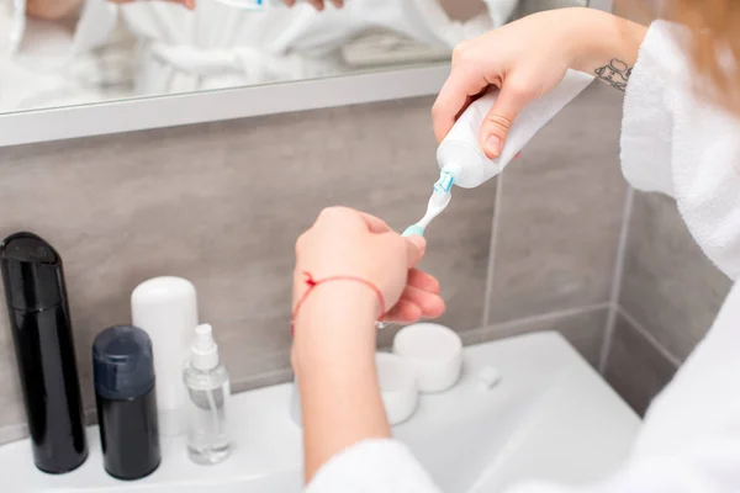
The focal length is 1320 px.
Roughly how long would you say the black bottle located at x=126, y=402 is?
12.4 cm.
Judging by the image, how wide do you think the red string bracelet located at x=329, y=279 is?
5.4 cm.
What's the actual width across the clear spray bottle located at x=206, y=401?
3.5 cm.
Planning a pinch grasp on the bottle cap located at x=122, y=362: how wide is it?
4.9 cm.
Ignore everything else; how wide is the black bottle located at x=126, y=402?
4.7 cm.
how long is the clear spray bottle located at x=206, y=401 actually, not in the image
11.8 cm.
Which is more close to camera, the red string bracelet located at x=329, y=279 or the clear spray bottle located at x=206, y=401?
The red string bracelet.
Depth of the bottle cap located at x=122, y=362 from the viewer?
105.6 cm.
